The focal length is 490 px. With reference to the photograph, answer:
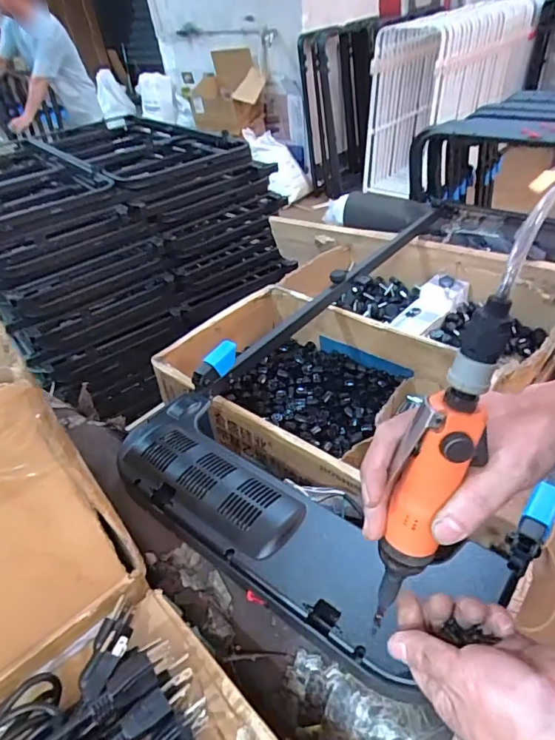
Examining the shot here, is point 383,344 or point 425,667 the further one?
point 383,344

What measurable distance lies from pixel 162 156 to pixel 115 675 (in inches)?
92.36

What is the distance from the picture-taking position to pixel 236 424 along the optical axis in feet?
2.605

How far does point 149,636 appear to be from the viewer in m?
0.458

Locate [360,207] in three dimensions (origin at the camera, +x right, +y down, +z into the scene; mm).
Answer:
(225, -439, 1327)

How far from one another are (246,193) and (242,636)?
1.601m

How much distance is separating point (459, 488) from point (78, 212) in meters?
1.477

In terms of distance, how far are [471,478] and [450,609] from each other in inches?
5.47

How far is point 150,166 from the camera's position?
2321 millimetres

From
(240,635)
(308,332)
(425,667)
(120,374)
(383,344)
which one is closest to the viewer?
(425,667)

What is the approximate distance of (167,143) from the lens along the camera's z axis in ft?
7.436

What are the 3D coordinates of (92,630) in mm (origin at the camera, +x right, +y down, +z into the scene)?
(-173, 244, 459)

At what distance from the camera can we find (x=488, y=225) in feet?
3.829

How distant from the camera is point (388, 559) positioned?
13.97 inches

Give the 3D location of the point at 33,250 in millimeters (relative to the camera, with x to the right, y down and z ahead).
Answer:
(-725, -355, 1460)

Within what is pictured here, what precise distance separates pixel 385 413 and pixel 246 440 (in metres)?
0.260

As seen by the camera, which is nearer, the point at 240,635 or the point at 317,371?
the point at 240,635

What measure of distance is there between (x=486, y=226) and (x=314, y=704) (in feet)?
3.512

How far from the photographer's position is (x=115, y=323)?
1.692 meters

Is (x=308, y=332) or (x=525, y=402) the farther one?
(x=308, y=332)

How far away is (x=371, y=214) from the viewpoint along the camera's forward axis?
1330mm

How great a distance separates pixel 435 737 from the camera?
42.0 cm

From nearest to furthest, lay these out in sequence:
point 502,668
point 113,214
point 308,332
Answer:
point 502,668 < point 308,332 < point 113,214
